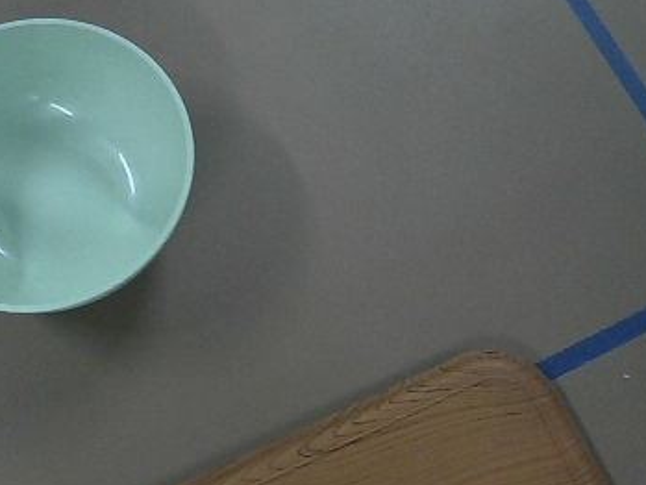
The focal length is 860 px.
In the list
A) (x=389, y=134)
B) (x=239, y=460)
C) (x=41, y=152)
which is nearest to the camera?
(x=239, y=460)

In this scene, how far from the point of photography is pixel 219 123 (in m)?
0.43

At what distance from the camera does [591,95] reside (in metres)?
0.45

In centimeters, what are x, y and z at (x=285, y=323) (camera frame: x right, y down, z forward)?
(-1.8, 3.8, 40.7)

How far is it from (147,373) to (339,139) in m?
0.15

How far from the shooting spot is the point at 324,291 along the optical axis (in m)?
0.41

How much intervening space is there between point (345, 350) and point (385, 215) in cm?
7.0

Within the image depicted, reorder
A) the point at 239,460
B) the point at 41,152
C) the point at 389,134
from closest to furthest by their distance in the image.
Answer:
the point at 239,460, the point at 41,152, the point at 389,134

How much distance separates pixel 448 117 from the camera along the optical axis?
0.44m

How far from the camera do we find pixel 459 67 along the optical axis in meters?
0.45

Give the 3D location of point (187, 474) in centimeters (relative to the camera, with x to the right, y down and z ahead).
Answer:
(-6.1, 10.5, 38.2)

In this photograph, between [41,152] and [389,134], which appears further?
[389,134]

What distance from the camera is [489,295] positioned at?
41.8cm

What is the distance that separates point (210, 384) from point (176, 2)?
202mm

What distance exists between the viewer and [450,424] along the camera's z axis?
39.1cm

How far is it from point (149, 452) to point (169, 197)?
11.6 cm

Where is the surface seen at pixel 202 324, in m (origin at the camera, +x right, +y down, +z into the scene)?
(-0.057, 0.039, 0.403)

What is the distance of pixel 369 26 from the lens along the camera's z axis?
0.46 m

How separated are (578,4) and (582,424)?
217 millimetres

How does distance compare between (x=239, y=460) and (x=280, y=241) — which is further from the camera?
(x=280, y=241)

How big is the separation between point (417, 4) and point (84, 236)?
21.1 cm

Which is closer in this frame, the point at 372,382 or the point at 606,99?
the point at 372,382

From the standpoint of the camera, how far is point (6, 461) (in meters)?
0.38
